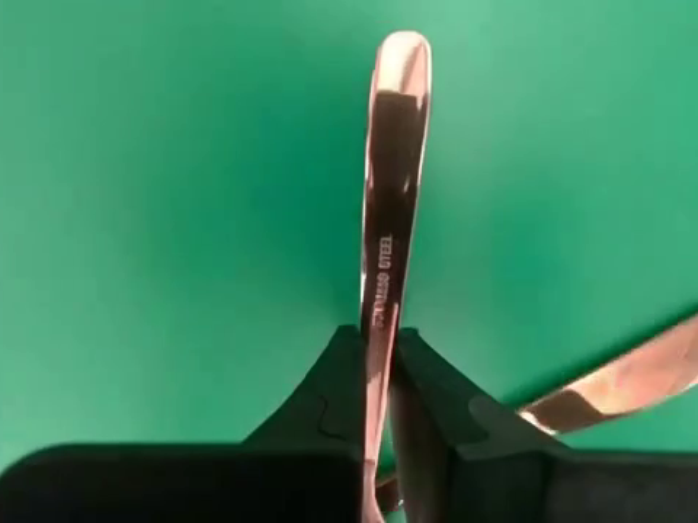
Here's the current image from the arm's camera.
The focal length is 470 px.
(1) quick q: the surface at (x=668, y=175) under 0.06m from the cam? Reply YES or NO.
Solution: NO
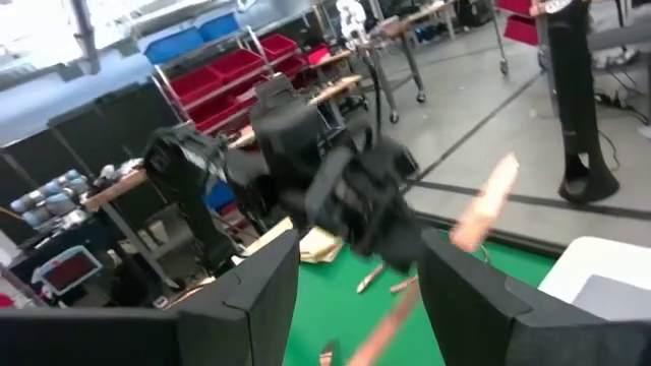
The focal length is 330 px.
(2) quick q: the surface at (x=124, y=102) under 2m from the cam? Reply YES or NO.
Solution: NO
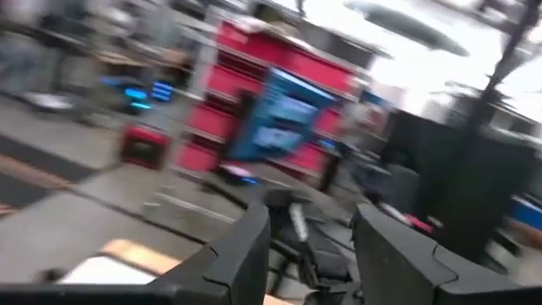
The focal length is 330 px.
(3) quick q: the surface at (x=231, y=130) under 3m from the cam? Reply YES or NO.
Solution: YES
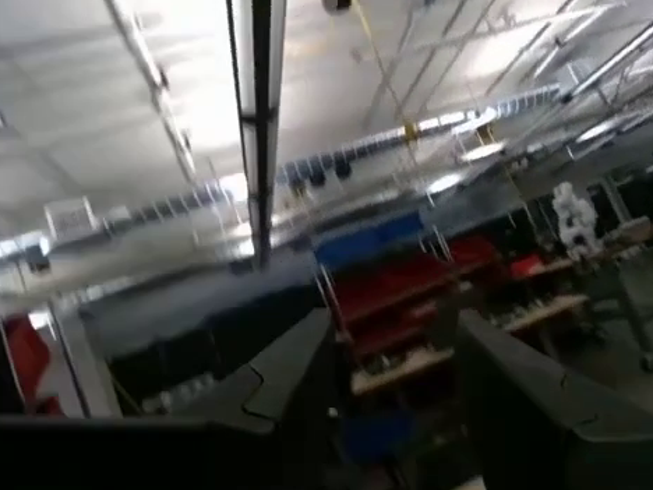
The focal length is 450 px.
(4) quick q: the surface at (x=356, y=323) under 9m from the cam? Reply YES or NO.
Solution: YES
